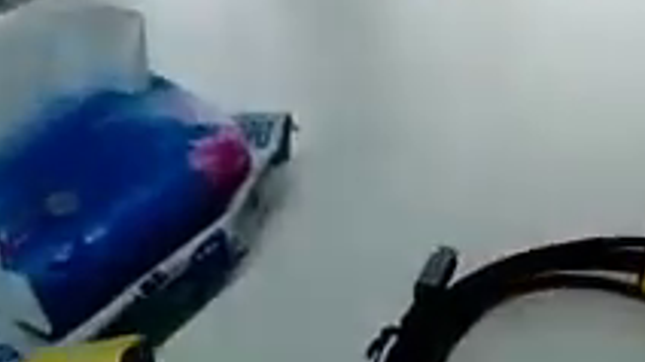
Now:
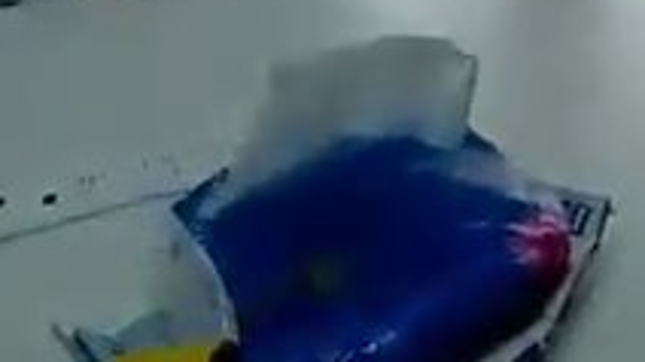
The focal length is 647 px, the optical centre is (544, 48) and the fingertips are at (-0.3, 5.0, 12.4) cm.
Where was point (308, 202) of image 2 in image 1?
[42, 150]
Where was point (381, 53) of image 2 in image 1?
[69, 23]
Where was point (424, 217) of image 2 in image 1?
[126, 146]
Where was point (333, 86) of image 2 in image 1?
[34, 56]
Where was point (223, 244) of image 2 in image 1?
out of view
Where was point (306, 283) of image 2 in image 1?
[43, 209]
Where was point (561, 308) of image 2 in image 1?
[245, 203]
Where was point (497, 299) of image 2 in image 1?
[186, 199]
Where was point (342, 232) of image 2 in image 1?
[67, 168]
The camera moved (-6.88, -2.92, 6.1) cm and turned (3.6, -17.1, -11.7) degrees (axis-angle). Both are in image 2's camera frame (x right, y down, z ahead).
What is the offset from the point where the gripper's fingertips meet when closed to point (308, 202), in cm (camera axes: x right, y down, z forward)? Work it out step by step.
In image 1: (42, 150)
Lens distortion: too large to triangulate
Estimated depth ≈ 19.2 cm
Right of the camera ≈ -7.5 cm
Down from the camera ≈ 4.9 cm
From the fingertips = (right, down, depth) - fingertips = (-7.5, 4.9, 19.2) - (-0.3, 5.0, 12.4) = (-7.2, -0.1, 6.8) cm
Would closing now pinch that exact spot? no
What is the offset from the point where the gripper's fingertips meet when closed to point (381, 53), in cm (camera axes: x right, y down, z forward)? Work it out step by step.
In image 1: (69, 23)
Lens distortion: too large to triangulate
Estimated depth ≈ 19.4 cm
Right of the camera = (x - centre x) · depth / focal length = (381 - 544) · 19.4 / 647 = -4.9 cm
Down from the camera = (y - centre y) · depth / focal length = (53 - 48) · 19.4 / 647 = 0.1 cm
From the fingertips = (right, down, depth) - fingertips = (-4.9, 0.1, 19.4) - (-0.3, 5.0, 12.4) = (-4.6, -4.9, 7.0) cm
Would closing now pinch that exact spot? no
